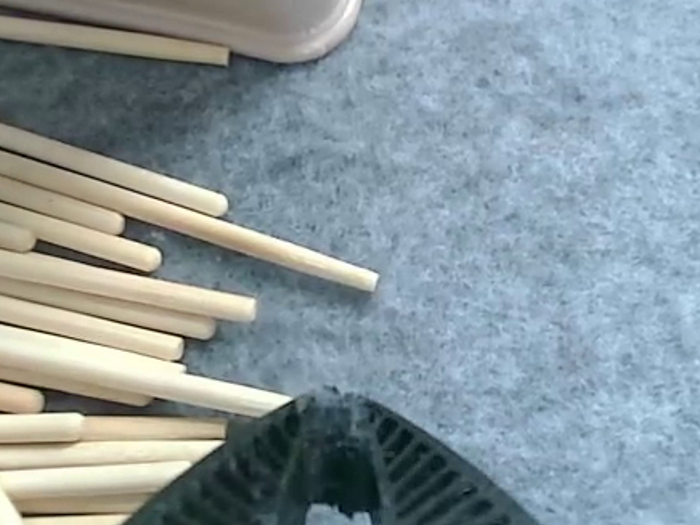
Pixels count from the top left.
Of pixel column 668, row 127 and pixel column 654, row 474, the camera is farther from pixel column 668, row 127.
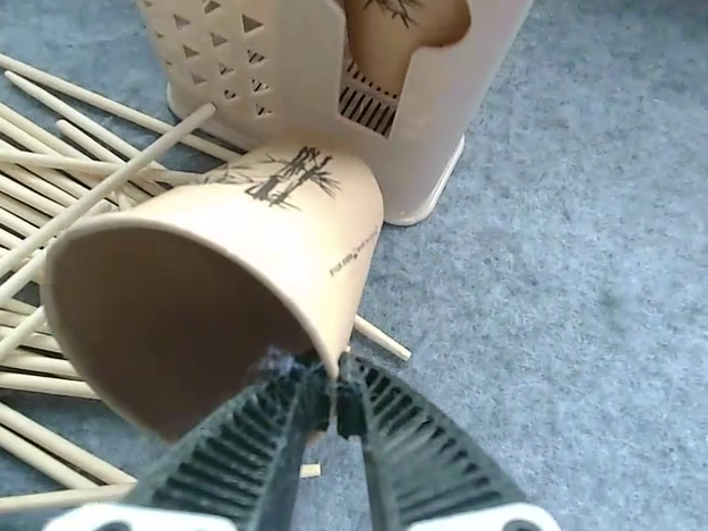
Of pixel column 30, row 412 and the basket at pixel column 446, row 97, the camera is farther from pixel column 30, row 412.
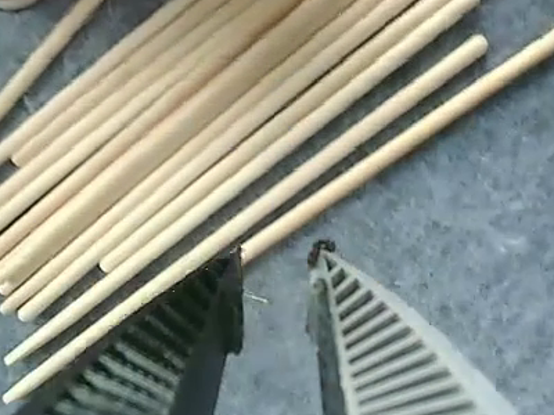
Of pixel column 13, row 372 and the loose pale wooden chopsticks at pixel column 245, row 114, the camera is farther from pixel column 13, row 372.
